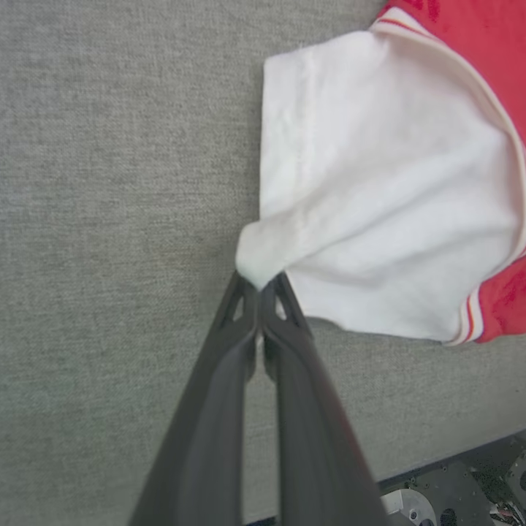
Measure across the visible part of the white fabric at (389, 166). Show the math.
True size ≈ 11.2 cm
Endpoints: (365, 331), (409, 40)
Apparent size = √((409 − 365)² + (331 − 40)²) = 294 px
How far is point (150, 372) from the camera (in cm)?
12.4
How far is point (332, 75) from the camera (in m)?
0.13
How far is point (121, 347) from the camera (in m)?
0.12
